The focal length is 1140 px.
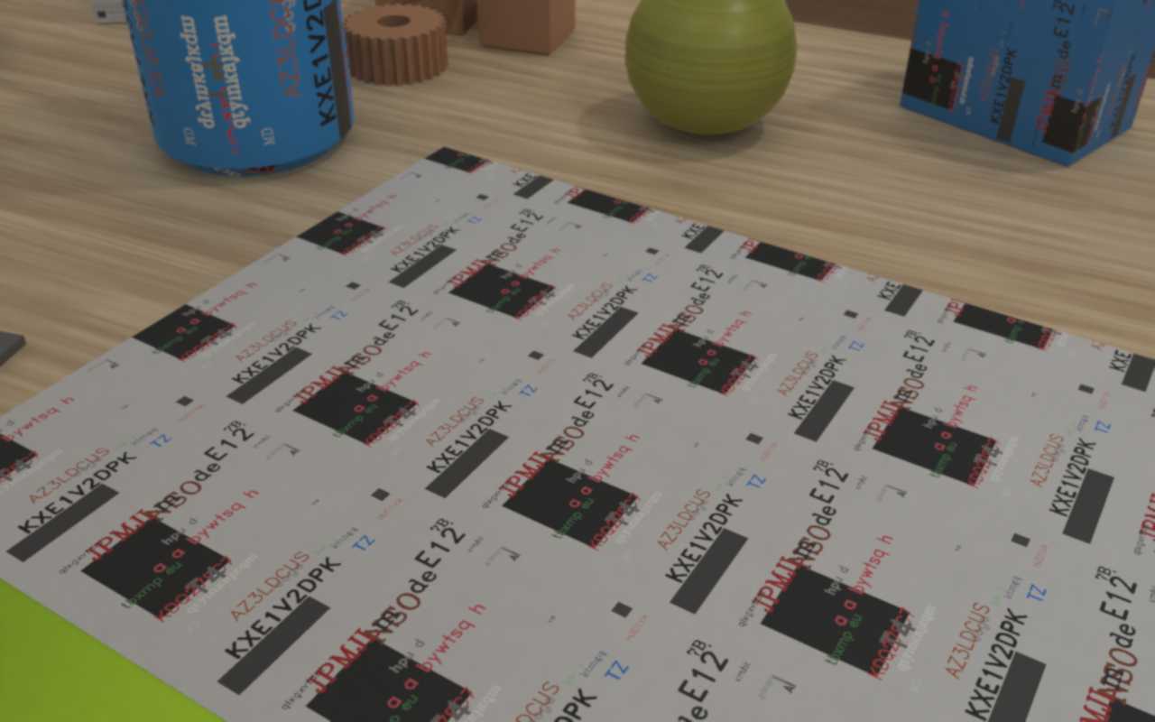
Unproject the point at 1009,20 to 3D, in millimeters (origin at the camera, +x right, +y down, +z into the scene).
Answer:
(145, -115, 382)

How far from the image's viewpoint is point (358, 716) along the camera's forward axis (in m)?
0.208

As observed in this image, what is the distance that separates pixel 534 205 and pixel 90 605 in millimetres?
187

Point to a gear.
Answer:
[395, 44]

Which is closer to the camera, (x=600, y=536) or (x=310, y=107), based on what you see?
(x=600, y=536)

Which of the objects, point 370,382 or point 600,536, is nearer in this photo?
point 600,536

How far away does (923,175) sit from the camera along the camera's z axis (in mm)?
383

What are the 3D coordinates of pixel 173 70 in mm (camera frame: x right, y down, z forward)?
(-126, -91, 355)

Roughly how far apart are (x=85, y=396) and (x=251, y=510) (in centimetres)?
6.5

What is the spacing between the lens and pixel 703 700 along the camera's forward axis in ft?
0.694

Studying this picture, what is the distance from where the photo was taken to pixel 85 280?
32.8 cm

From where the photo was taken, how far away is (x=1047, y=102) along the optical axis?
384mm

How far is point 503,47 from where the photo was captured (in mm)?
470

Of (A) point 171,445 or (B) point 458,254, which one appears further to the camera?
(B) point 458,254

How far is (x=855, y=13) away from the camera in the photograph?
273.9cm

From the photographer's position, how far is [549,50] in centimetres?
46.4

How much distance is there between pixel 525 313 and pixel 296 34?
0.123m
